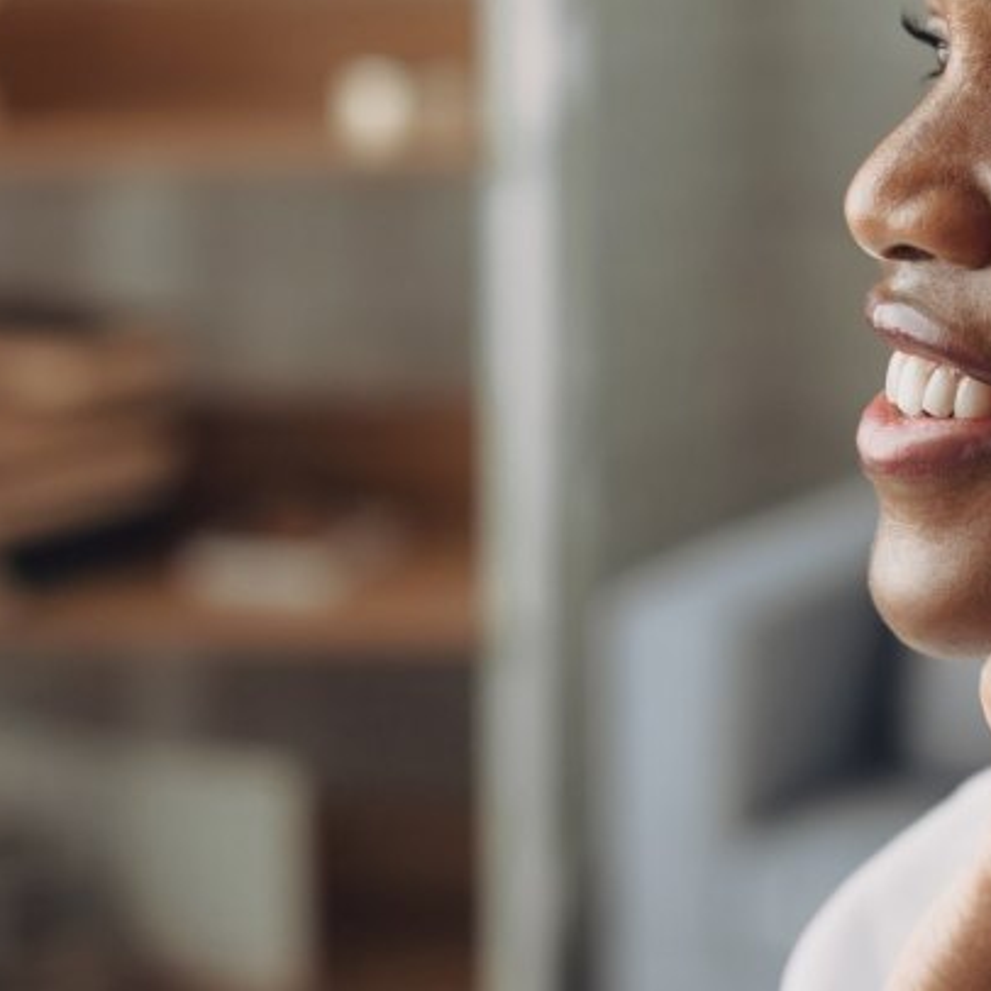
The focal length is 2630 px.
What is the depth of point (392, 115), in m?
2.914
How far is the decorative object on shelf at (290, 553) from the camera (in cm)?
292.4
